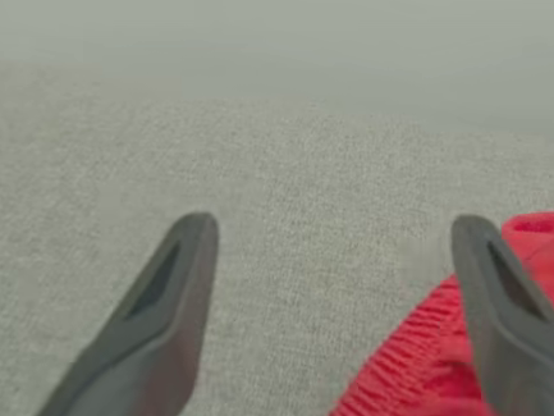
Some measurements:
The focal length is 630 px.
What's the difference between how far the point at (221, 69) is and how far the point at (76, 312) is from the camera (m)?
0.477
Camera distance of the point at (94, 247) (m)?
0.252
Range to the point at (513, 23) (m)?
0.592
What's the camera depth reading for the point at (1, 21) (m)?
0.741
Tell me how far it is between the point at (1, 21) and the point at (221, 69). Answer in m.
0.260
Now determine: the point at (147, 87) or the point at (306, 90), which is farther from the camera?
point at (306, 90)
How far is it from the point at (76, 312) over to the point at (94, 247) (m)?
0.034
